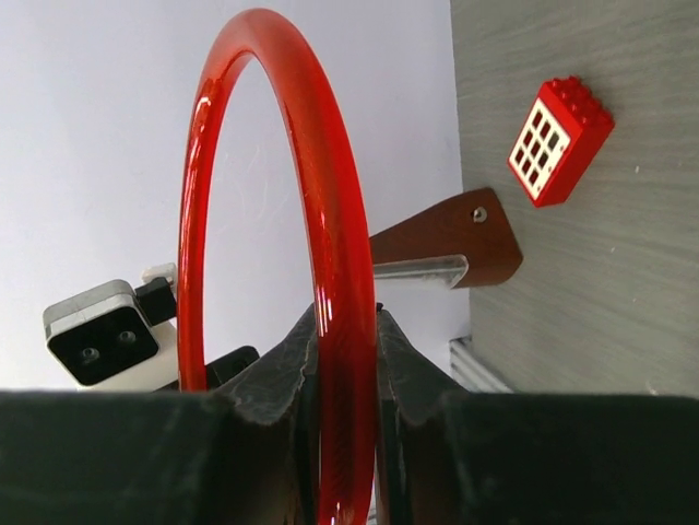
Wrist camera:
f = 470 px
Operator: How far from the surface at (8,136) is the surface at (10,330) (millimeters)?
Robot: ~246mm
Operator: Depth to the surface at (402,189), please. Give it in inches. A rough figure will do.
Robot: It's 28in away.
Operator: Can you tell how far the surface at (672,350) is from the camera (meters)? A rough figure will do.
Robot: Roughly 0.36m from the viewpoint.
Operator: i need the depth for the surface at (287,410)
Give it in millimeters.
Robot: About 68mm from the camera.
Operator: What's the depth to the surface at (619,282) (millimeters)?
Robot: Somewhere near 401mm.
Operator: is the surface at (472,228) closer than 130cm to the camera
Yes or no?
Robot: yes
